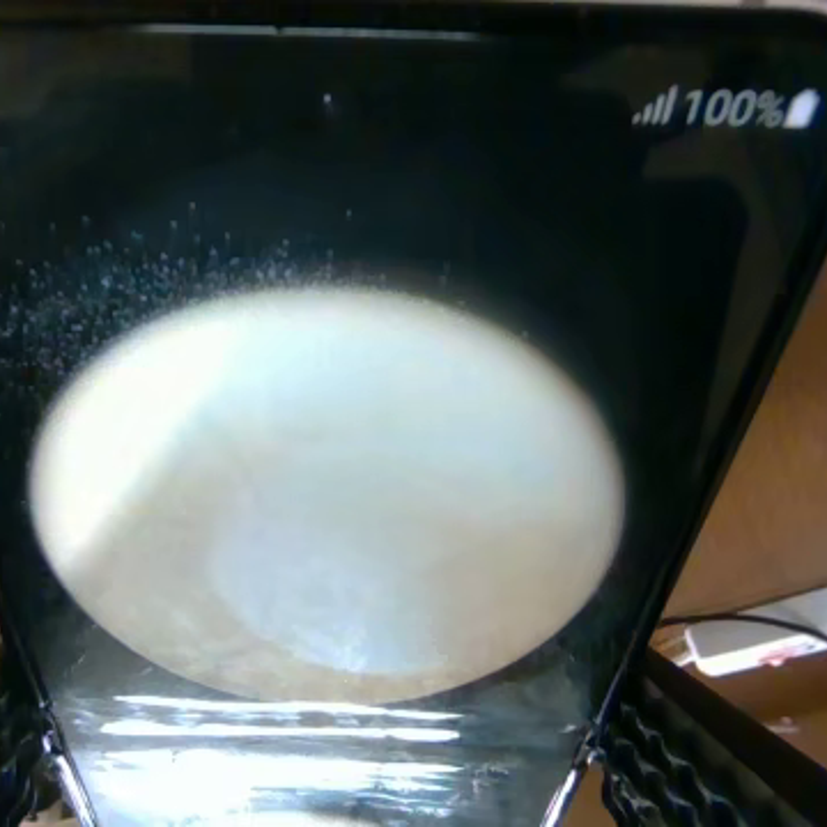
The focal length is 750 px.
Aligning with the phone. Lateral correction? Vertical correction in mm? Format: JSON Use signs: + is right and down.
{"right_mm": 17, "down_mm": -64}
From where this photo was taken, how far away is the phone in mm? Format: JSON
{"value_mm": 56}
